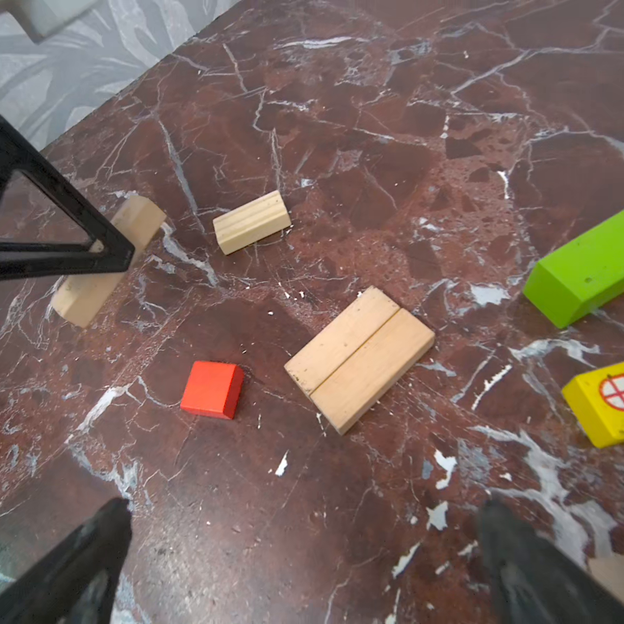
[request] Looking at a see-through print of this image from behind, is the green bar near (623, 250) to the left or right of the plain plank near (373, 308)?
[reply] left
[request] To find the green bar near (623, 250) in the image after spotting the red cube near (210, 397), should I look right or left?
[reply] right
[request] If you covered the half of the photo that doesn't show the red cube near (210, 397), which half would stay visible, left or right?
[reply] left
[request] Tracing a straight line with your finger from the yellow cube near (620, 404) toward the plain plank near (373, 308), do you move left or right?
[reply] left
